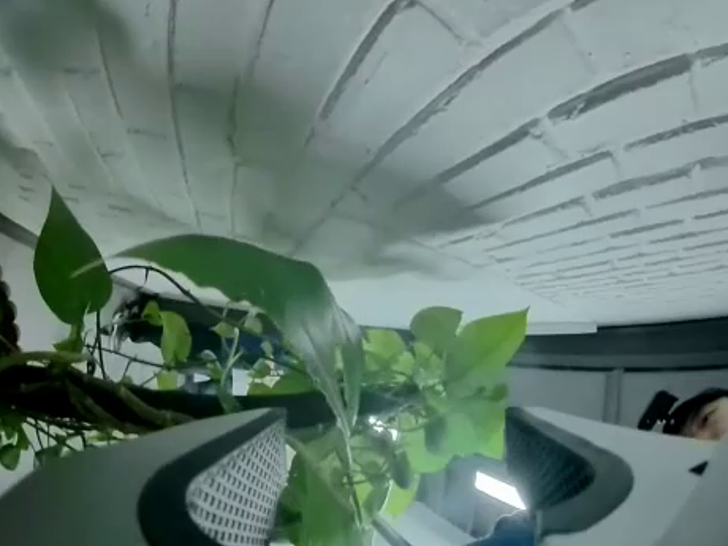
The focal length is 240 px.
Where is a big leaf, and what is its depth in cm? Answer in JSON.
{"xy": [483, 348], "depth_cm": 42.8}
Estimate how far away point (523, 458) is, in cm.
6.7
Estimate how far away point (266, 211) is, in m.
0.331
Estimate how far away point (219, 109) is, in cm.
14.7
